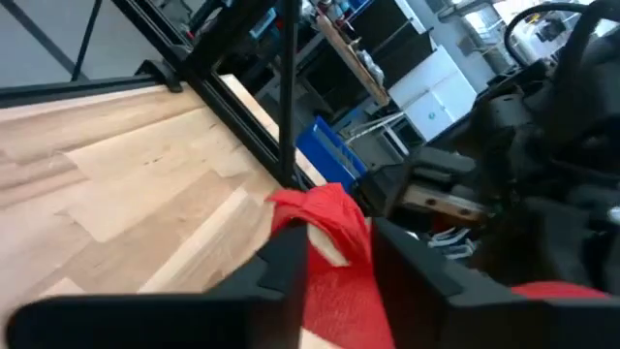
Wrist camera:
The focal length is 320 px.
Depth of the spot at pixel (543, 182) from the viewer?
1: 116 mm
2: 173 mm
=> 2: 173 mm
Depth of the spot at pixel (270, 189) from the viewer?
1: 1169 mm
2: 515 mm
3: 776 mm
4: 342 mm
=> 2: 515 mm
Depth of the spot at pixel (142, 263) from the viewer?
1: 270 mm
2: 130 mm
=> 1: 270 mm
